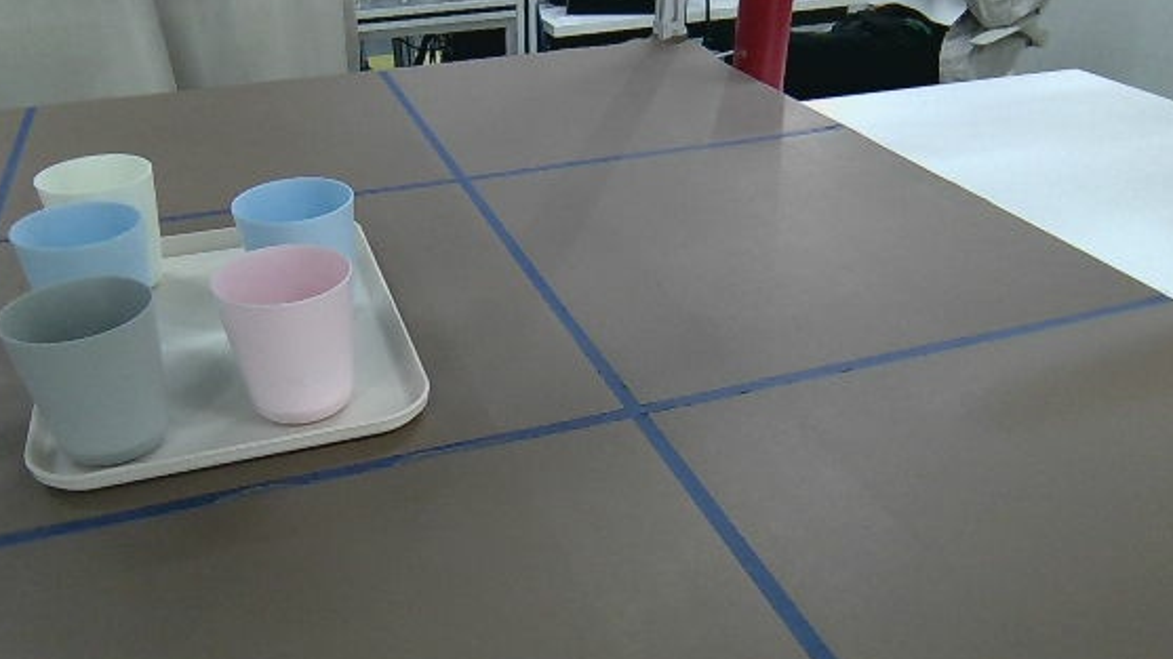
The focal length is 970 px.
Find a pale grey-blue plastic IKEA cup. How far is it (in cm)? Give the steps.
Location: (68, 367)
Opposite edges: (69, 283), (101, 463)
Apparent size = sqrt((101 - 69)**2 + (463 - 283)**2) = 183 px
Physical size ~ 9.9 cm
Depth = focal length * physical size / apparent size = 970 * 9.9 / 183 = 52.5 cm
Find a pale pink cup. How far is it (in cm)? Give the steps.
Location: (289, 283)
Opposite edges: (280, 245), (284, 422)
Apparent size = sqrt((284 - 280)**2 + (422 - 245)**2) = 177 px
Physical size ~ 10.1 cm
Depth = focal length * physical size / apparent size = 970 * 10.1 / 177 = 55.4 cm
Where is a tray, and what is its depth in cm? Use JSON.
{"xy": [217, 430], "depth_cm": 55.4}
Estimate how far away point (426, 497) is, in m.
0.504
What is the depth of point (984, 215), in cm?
79.0
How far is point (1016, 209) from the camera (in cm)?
105.7
